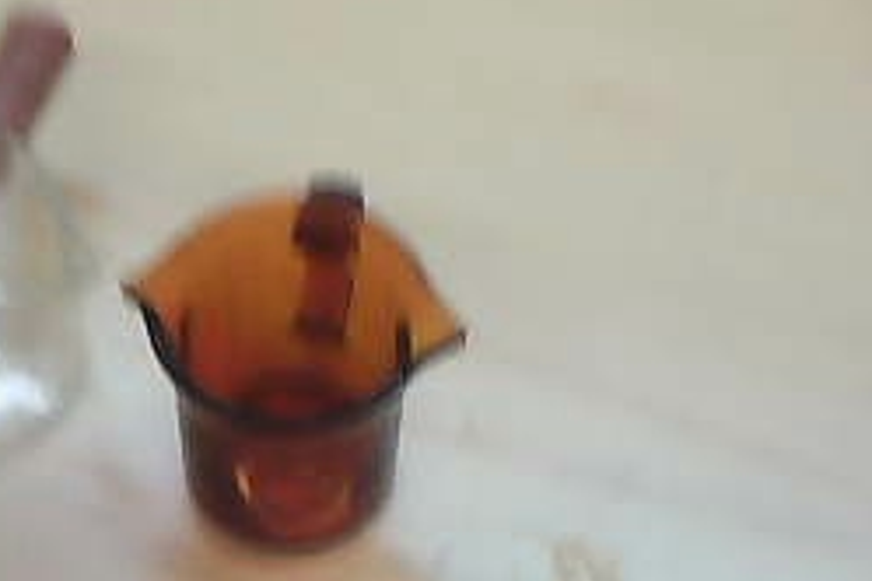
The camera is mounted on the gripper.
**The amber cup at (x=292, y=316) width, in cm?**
6.1

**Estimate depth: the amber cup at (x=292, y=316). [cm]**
35.6

